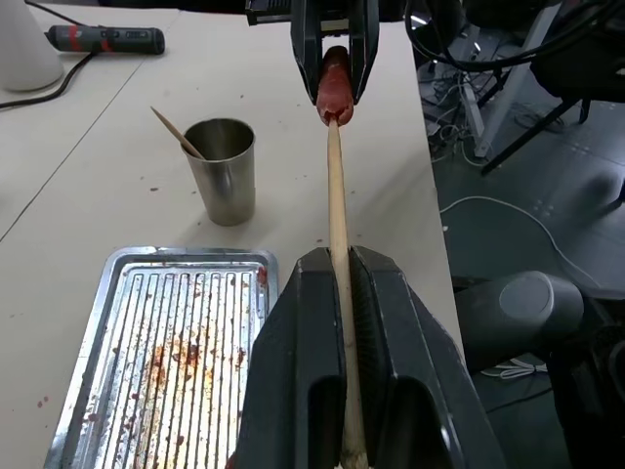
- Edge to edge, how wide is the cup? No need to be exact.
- 51 mm
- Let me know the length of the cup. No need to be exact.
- 93 mm
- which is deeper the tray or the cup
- The cup
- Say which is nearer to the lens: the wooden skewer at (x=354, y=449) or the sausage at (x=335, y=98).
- The wooden skewer
